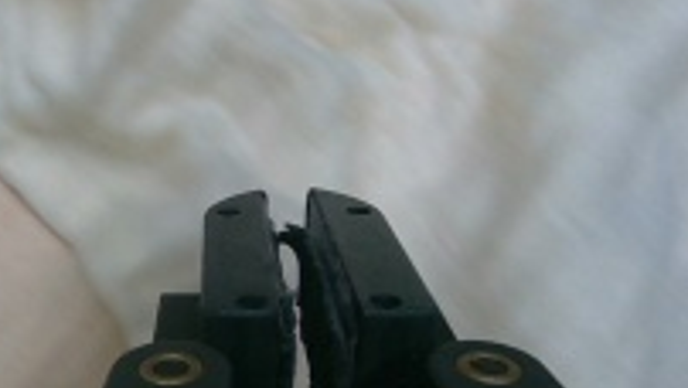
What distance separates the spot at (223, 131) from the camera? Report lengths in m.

~0.135 metres

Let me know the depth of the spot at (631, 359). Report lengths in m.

~0.142 metres

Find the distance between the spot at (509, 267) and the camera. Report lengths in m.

~0.145 metres

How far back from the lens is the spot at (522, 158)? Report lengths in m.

~0.155 metres

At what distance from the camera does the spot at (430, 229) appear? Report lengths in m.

~0.145 metres

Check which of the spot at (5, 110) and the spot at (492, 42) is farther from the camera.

the spot at (492, 42)

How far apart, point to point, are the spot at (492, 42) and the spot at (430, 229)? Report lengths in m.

~0.046 metres

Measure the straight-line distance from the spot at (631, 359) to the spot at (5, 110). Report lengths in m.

~0.126 metres

